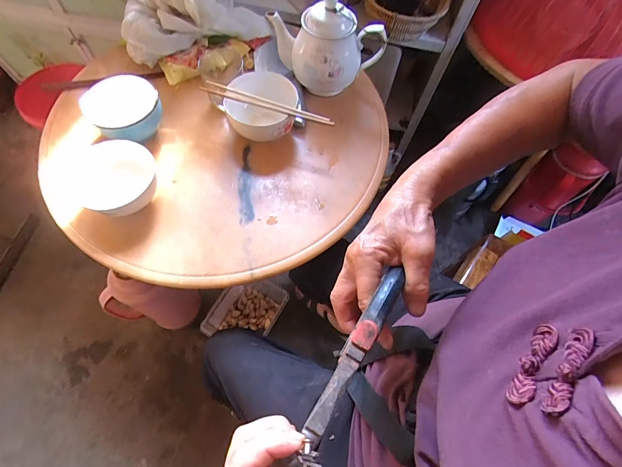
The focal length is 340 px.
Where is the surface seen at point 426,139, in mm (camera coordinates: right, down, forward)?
(393, -321, 1146)

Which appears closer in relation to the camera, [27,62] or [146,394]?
[146,394]

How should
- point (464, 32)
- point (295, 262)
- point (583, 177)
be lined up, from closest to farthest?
point (295, 262) < point (464, 32) < point (583, 177)

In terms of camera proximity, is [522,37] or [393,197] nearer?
[393,197]

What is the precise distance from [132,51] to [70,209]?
312 mm

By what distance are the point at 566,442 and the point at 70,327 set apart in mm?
1108

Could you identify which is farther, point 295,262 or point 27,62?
point 27,62

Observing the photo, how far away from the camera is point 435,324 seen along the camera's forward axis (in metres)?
0.366

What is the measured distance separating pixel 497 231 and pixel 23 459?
147.7 cm

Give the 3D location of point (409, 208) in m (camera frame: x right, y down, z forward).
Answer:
(0.081, -0.020, 0.274)

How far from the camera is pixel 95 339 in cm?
93.8

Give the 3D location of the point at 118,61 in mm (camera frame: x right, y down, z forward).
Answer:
(-363, -325, 633)

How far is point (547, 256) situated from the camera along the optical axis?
0.253 m

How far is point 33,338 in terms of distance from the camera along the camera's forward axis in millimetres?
905

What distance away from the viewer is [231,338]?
53.0 centimetres

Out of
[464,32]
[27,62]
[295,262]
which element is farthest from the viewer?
[27,62]

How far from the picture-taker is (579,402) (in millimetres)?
172

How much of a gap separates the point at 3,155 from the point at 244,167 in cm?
105.3

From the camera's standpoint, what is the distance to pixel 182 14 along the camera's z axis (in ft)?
2.005

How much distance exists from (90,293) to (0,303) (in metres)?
0.233

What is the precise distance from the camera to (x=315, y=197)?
22.29 inches

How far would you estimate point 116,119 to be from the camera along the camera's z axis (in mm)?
536

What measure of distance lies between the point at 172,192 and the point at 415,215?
1.392 ft
